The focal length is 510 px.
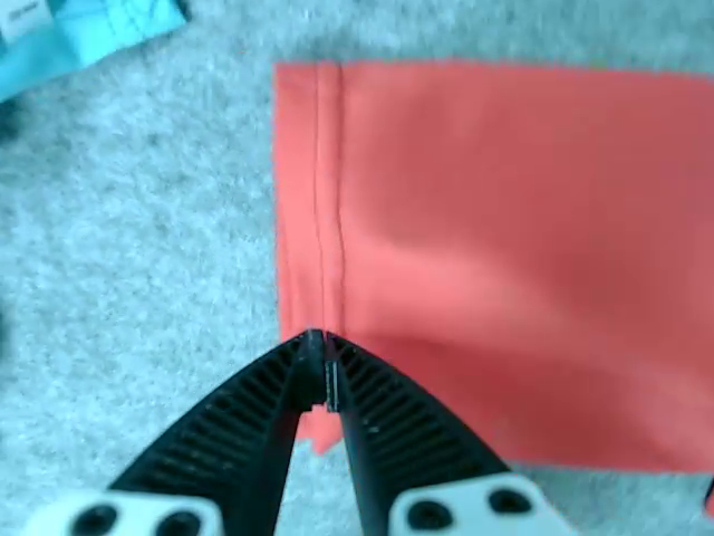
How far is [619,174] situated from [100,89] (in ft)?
0.525

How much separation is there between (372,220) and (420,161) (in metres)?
0.024

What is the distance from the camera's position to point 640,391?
19.1cm

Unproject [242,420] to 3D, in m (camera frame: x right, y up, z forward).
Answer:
(-0.019, -0.030, 0.096)

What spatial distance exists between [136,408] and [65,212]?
8.2cm

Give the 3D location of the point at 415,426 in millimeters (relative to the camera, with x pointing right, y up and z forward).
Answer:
(13, -30, 94)

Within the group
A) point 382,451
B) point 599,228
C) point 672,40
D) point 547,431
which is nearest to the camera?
point 382,451

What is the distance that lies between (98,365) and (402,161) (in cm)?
13.6

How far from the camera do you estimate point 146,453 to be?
0.283 feet

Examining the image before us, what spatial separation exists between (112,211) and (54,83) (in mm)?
41

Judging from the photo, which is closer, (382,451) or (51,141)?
(382,451)

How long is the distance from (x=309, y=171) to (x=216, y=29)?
47 mm

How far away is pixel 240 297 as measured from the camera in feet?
0.593

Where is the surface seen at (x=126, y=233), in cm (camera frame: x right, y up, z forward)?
(-7.2, 0.9, 16.9)

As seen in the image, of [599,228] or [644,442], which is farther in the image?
[644,442]

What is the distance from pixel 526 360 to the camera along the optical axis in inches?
7.18

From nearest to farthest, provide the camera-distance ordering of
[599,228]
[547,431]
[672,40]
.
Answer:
[672,40] < [599,228] < [547,431]

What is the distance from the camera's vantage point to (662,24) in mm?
144

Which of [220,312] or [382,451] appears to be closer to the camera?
[382,451]

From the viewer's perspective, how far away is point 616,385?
190mm

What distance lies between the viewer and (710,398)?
19.2 cm

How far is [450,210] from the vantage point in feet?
0.533

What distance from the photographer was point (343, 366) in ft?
0.382
